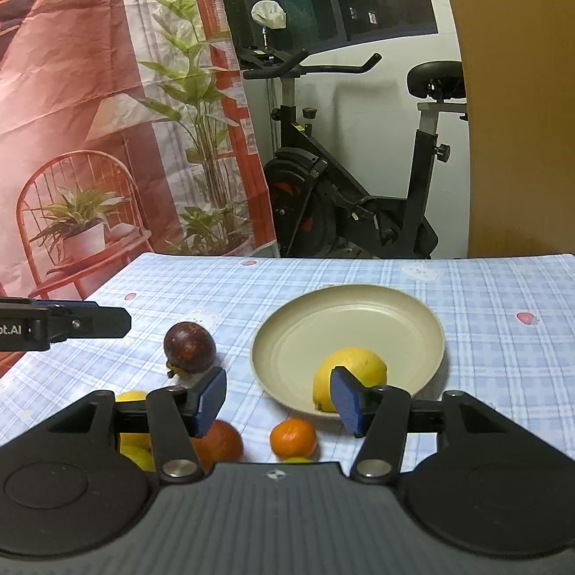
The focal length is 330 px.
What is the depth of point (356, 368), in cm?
24.4
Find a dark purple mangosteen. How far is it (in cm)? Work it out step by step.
Pixel: (189, 348)
Endpoints: (184, 321), (195, 374)
Span in the image = √((195 − 184)² + (374 − 321)²) = 54 px
Physical span ≈ 5.6 cm
Depth = focal length × physical span / span in the image = 330 × 5.6 / 54 = 34.2 cm
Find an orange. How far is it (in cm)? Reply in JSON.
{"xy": [293, 438], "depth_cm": 23.3}
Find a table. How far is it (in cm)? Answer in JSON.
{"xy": [522, 354], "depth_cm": 26.8}
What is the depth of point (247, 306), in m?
0.456
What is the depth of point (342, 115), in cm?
126.3
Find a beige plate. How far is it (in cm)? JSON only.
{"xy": [420, 310], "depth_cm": 33.4}
